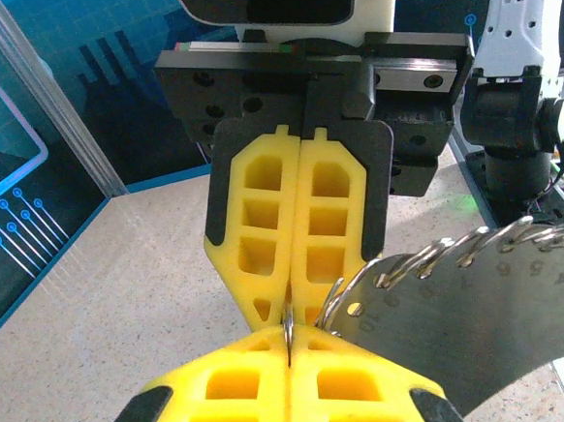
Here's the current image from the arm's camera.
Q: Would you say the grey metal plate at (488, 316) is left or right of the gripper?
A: I'd say right.
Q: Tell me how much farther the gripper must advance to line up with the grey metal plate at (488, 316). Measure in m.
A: Looks like 0.012 metres.
